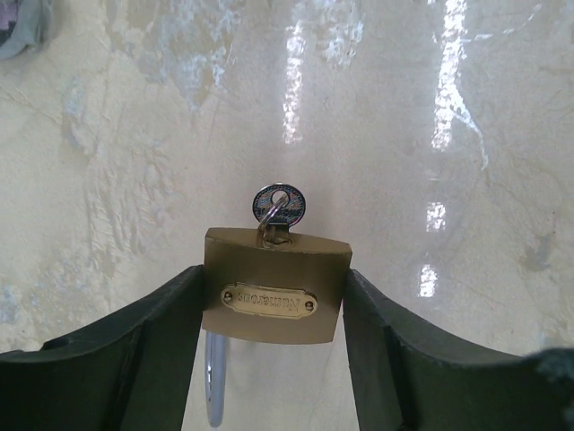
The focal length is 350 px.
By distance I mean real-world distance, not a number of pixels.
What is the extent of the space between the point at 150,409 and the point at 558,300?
21.8cm

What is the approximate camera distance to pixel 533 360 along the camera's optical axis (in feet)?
0.121

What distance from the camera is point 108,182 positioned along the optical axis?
21.9 cm

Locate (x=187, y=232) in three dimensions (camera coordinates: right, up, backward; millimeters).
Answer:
(-66, -9, -219)

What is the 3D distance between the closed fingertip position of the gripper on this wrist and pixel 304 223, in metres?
0.065

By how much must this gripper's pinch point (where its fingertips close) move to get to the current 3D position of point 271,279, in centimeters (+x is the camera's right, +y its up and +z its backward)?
(0.0, 0.1, 1.5)

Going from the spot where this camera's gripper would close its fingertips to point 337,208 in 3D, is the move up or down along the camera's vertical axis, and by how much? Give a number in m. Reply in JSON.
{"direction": "up", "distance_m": 0.030}

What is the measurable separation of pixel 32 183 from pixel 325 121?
0.633 ft

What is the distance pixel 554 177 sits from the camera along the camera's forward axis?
18.4 centimetres

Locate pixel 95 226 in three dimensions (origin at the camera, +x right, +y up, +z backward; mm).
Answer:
(-129, -5, -226)

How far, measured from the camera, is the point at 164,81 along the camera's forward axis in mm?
201

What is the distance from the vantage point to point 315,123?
7.67 inches

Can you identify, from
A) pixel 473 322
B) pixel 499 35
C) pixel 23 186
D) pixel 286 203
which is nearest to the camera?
pixel 286 203

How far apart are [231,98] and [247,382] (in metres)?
0.183

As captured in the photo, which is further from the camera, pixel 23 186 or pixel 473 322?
pixel 23 186

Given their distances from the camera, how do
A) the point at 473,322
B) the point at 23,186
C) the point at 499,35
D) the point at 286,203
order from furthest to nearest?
1. the point at 23,186
2. the point at 473,322
3. the point at 499,35
4. the point at 286,203

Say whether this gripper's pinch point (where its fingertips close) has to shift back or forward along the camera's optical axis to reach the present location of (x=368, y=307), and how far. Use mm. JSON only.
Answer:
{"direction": "back", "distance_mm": 49}

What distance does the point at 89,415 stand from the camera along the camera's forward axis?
61 mm

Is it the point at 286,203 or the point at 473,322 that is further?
the point at 473,322

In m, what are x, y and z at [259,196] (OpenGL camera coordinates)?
(-0.013, 0.009, -0.135)

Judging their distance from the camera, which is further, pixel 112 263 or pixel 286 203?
pixel 112 263

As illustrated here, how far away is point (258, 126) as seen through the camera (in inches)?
7.84

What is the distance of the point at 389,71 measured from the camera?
0.184m

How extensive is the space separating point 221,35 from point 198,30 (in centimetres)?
1.3

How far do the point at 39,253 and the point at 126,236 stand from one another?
0.068m

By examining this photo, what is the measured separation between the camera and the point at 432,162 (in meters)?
0.191

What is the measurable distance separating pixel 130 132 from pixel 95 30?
0.059 metres
